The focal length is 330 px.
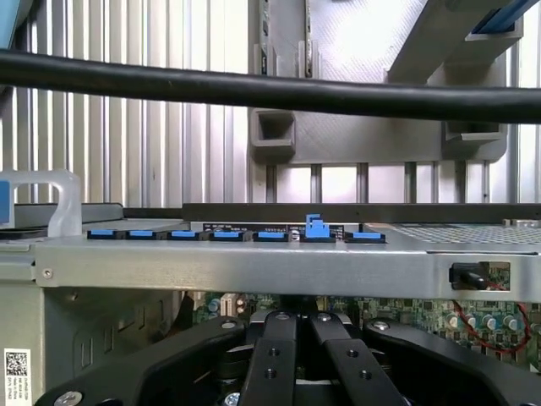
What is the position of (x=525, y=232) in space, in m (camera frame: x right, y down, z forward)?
(0.149, 0.015, 0.192)

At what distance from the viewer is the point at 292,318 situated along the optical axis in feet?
0.379

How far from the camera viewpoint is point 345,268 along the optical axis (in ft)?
0.392

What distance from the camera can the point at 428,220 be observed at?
260mm

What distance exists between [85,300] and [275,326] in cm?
11.2

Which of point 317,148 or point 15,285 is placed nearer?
point 15,285

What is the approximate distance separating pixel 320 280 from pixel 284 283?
1.3 centimetres

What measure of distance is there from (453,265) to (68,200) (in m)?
0.178

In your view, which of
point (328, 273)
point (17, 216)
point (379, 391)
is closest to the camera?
point (379, 391)

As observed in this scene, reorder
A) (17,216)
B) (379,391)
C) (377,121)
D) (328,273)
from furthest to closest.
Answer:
(377,121) > (17,216) > (328,273) > (379,391)

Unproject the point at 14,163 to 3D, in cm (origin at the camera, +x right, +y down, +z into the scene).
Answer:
(-25.9, -4.4, 33.4)

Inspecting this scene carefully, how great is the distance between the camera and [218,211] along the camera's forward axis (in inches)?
11.35

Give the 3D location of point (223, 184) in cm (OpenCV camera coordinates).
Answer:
(-4.2, -2.0, 30.3)

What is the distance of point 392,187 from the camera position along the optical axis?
28.3 centimetres

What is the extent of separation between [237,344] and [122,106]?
28.5 centimetres

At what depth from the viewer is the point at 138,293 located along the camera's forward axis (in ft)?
0.715

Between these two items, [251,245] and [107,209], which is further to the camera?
[107,209]

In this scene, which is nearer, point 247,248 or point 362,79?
point 247,248

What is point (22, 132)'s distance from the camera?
33.3 cm

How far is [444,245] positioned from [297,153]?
0.173 m

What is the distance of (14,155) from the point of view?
33.4cm

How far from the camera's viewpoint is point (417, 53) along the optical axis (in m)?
0.219

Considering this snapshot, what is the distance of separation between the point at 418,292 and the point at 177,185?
0.795 feet
